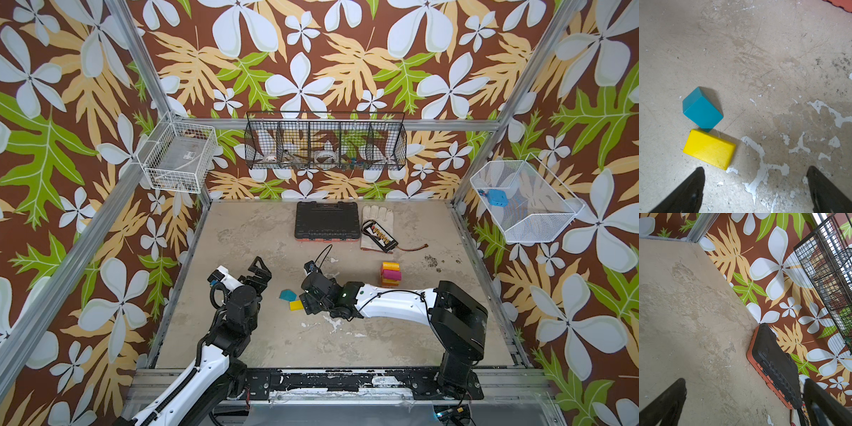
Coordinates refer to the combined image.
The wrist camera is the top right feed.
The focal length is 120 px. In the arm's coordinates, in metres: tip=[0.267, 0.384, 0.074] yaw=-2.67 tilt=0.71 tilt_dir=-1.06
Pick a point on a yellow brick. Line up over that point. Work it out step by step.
Yellow brick: at (709, 148)
Going straight down, the gripper lands at: (755, 159)
Error right in the picture: about -0.054 m
Error up in the picture: about 0.014 m
Picture right, in the arm's axes = (cos(yaw), sin(yaw)) = (cos(-2.67), sin(-2.67)) = (-0.891, -0.454)
Picture up, in the arm's axes = (-sin(yaw), cos(yaw)) = (0.454, -0.891)
Move = error right * picture right + error up * picture up = -0.054 * (-0.891, -0.454) + 0.014 * (0.454, -0.891) = (0.054, 0.012) m
Target = tip + move = (0.267, 0.384) + (0.054, 0.012) = (0.321, 0.396) m
Length of the move = sqrt(0.054^2 + 0.012^2) = 0.055 m
Lined up to begin with (within 0.02 m)? 0.055 >= 0.02, so no
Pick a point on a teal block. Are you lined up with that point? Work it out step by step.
Teal block: at (702, 108)
Going straight down, the gripper lands at: (755, 159)
Error right in the picture: about -0.064 m
Error up in the picture: about 0.059 m
Picture right, in the arm's axes = (cos(yaw), sin(yaw)) = (cos(-2.67), sin(-2.67)) = (-0.891, -0.454)
Picture up, in the arm's axes = (-sin(yaw), cos(yaw)) = (0.454, -0.891)
Move = error right * picture right + error up * picture up = -0.064 * (-0.891, -0.454) + 0.059 * (0.454, -0.891) = (0.084, -0.024) m
Target = tip + move = (0.267, 0.384) + (0.084, -0.024) = (0.351, 0.360) m
Length of the move = sqrt(0.084^2 + (-0.024)^2) = 0.087 m
Lined up (within 0.02 m)? 0.087 >= 0.02, so no
